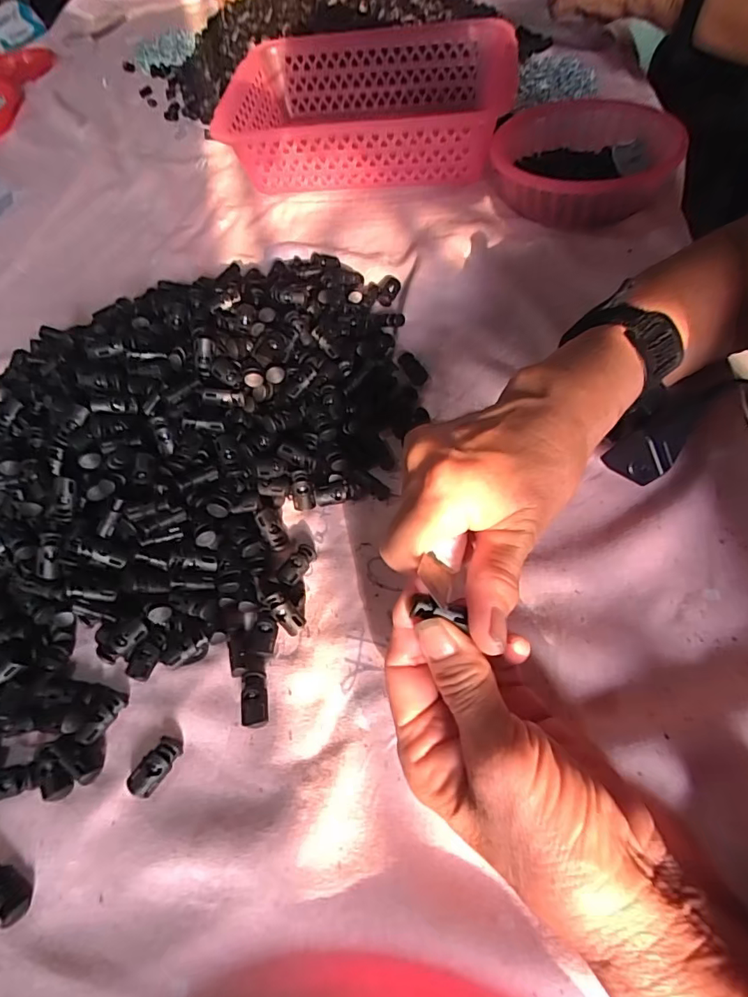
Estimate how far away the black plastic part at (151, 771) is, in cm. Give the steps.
Edges: (178, 738), (132, 796)
Physical span: about 3.7 cm
Apparent span = sqrt((178 - 132)^2 + (796 - 738)^2) = 74 px
Focal length: about 490 px
Distance = focal length * physical span / apparent span = 490 * 3.7 / 74 = 24.5 cm
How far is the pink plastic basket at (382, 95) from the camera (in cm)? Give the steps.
Edges: (209, 124), (516, 97)
Physical span: about 35.3 cm
Apparent span = sqrt((516 - 209)^2 + (124 - 97)^2) = 308 px
Distance = focal length * physical span / apparent span = 490 * 35.3 / 308 = 56.2 cm
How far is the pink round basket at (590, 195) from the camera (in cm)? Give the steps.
Edges: (489, 166), (686, 152)
Physical span: about 19.7 cm
Apparent span = sqrt((686 - 489)^2 + (166 - 152)^2) = 197 px
Distance = focal length * physical span / apparent span = 490 * 19.7 / 197 = 49.0 cm
